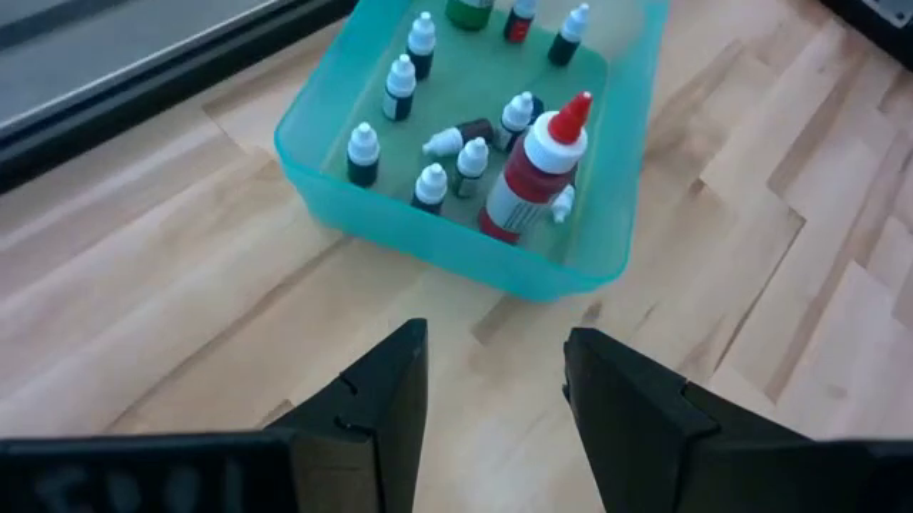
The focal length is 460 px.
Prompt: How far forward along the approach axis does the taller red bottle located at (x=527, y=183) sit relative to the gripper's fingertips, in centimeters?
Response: 13.7 cm along the approach axis.

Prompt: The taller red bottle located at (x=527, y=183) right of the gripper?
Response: Yes.

